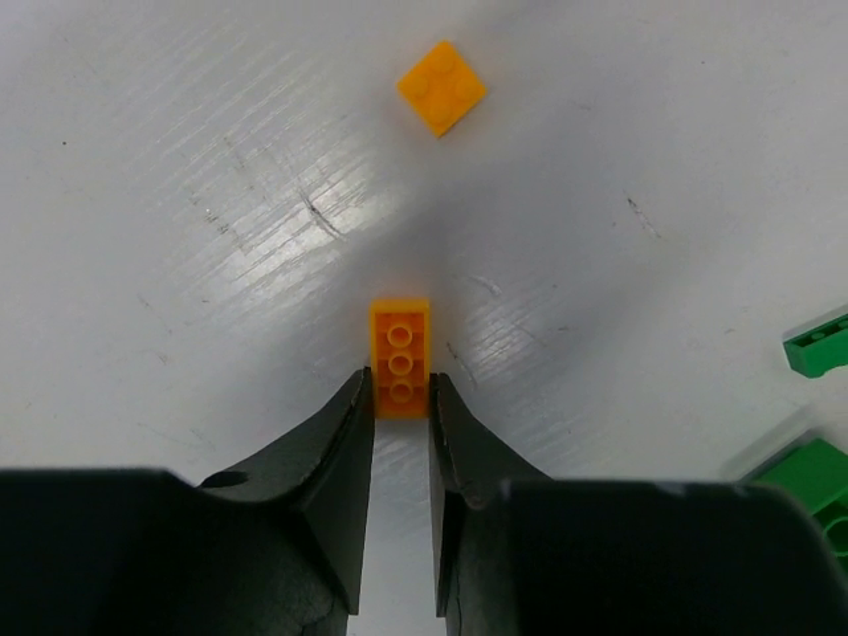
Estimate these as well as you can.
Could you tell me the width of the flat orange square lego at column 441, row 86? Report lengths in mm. roughly 17 mm
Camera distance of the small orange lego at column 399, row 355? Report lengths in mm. roughly 140 mm
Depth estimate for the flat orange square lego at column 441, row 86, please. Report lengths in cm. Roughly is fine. roughly 12 cm
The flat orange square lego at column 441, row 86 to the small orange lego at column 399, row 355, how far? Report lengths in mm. roughly 68 mm
